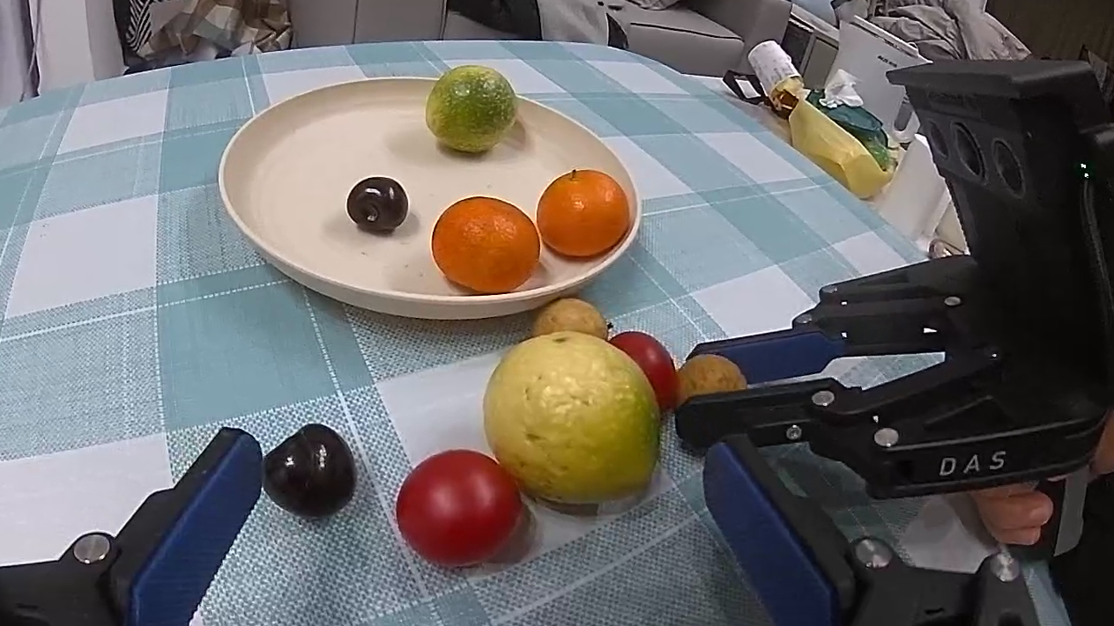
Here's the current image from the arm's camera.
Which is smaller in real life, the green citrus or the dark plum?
dark plum
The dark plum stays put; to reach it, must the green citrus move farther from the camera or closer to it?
closer
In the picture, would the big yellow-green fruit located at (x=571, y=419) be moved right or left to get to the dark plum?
left
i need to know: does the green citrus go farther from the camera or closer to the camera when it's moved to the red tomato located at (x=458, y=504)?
closer
